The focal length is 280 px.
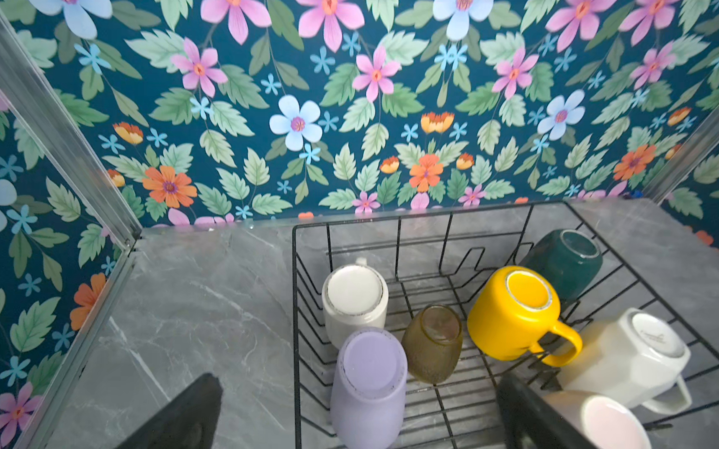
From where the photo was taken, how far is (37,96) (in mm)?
389

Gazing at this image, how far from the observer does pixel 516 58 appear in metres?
0.461

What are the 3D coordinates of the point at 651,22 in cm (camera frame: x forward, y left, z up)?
(45.2, -47.2, 30.5)

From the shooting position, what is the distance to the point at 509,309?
1.041ft

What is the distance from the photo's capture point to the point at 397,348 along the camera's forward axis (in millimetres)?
248

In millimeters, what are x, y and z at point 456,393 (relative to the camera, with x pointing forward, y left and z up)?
(362, -126, -208)

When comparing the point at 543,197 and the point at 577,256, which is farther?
the point at 543,197

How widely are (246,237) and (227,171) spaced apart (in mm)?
118

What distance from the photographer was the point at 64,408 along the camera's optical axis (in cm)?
33.8

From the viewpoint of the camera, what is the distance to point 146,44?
0.384 meters

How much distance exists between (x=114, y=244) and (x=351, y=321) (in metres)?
0.502

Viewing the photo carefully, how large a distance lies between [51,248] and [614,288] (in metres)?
0.915

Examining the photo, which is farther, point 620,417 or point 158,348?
point 158,348

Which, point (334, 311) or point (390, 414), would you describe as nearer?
point (390, 414)

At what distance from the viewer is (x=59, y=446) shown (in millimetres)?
313

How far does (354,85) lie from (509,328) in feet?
1.296

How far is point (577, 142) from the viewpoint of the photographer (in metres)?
0.585
